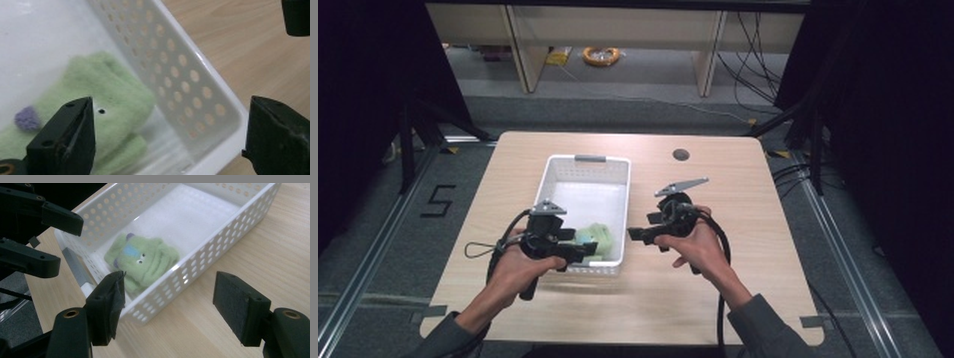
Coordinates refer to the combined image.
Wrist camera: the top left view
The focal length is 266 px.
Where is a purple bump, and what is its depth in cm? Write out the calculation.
Pixel: (27, 118)
Edge pixels: (21, 110), (32, 131)
Size in the image = √((32 - 21)² + (131 - 110)²) = 24 px
Actual size ≈ 1.5 cm
Depth = focal length · actual size / size in the image = 266 · 1.5 / 24 = 16.6 cm
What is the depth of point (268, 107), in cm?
8.8
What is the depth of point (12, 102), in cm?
21.9
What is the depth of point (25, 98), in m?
0.223
